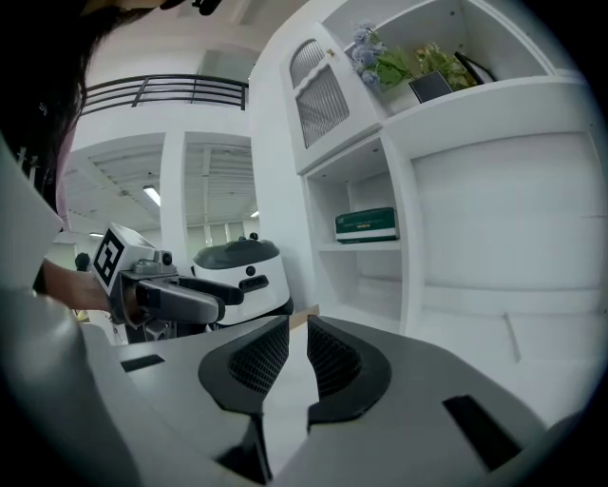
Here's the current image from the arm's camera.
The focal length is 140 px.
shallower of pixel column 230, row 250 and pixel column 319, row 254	pixel column 319, row 254
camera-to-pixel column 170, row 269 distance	165 mm
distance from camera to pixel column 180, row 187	1071 mm
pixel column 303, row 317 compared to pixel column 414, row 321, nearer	pixel column 414, row 321
